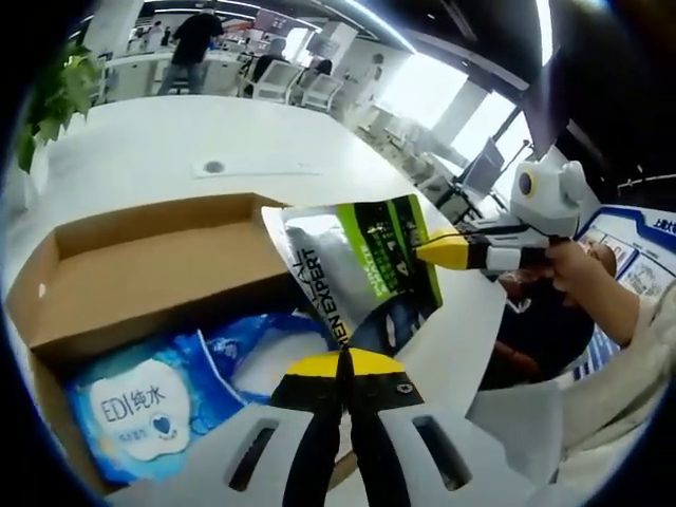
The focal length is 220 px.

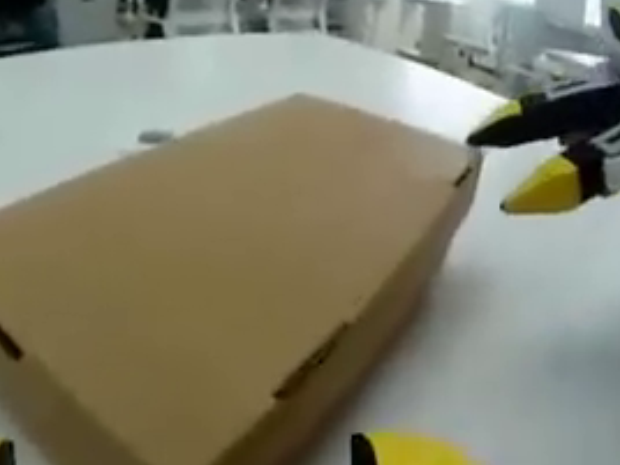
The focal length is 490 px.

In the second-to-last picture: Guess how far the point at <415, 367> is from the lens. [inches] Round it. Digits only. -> 11
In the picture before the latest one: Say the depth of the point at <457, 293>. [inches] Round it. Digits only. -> 18
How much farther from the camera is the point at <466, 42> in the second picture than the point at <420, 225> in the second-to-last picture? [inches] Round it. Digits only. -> 168
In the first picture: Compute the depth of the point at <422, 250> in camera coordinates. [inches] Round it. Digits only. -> 8
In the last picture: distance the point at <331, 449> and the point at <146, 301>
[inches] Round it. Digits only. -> 5
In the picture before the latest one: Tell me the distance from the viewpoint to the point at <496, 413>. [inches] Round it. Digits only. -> 9
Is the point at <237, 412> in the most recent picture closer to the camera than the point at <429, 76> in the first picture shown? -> yes
